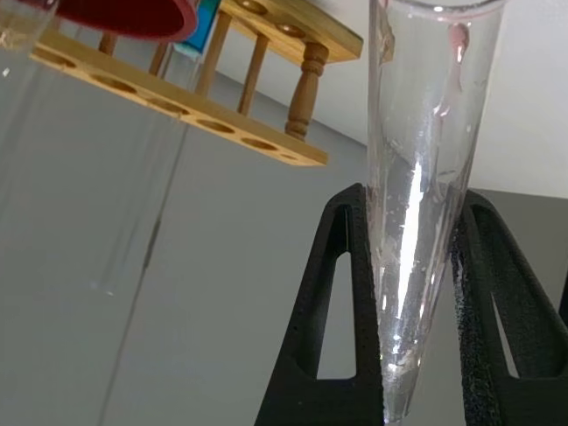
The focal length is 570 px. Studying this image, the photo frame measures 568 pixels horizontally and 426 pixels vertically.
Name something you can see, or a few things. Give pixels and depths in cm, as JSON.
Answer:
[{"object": "wooden rack", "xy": [157, 86], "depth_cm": 29.0}]

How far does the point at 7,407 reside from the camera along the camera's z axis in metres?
0.500

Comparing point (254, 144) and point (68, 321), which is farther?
point (68, 321)

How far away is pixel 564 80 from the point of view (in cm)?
32.2

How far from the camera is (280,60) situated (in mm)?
461

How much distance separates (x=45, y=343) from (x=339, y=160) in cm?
35.5

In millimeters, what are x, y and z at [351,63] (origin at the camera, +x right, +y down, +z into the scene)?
(51, -110, 415)

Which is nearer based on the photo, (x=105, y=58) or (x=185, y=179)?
(x=105, y=58)

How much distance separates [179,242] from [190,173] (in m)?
0.068

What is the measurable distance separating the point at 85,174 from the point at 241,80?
168 millimetres

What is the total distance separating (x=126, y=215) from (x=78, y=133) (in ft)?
0.271

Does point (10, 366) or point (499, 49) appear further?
point (10, 366)

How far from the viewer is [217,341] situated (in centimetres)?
60.0

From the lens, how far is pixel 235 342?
612 mm

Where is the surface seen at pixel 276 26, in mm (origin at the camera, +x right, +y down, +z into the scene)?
(-4, -115, 355)

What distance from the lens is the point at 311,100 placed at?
1.180 ft

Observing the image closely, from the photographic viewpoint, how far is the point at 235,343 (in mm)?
612

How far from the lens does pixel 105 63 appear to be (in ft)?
0.901
